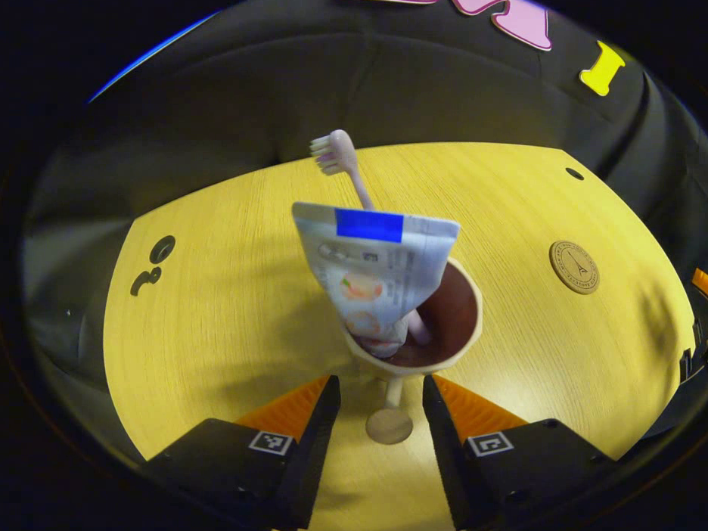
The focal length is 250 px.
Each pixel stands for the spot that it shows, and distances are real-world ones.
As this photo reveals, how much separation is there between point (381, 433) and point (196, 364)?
201 mm

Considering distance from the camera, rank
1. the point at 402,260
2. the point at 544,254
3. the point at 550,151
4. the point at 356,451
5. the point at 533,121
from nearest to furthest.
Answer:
the point at 402,260
the point at 356,451
the point at 544,254
the point at 533,121
the point at 550,151

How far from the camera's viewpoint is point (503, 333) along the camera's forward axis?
0.187 meters

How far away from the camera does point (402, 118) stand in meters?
0.306

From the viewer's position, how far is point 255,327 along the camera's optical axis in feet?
0.680

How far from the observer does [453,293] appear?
13.2 cm

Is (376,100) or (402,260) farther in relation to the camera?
(376,100)

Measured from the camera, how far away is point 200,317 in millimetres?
214

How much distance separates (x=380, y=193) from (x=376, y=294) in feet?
0.837

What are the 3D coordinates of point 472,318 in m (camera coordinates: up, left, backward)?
(-0.032, -0.062, -0.114)

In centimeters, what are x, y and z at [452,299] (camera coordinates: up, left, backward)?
(-2.3, -5.9, -13.4)

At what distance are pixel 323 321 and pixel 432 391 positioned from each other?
0.121 m

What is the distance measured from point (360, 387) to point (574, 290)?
0.275 meters

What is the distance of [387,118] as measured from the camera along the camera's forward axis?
11.85 inches

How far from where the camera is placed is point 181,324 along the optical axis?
20.9 cm

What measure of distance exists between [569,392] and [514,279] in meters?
0.161

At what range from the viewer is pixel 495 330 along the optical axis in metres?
0.190

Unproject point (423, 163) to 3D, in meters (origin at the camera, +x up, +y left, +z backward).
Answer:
(0.190, -0.109, -0.348)

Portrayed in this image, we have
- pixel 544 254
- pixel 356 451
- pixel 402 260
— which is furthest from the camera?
pixel 544 254

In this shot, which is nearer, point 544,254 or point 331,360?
point 331,360

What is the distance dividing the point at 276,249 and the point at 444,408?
9.18 inches

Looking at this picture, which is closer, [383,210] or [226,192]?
[383,210]

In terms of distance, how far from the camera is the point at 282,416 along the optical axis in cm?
8.9
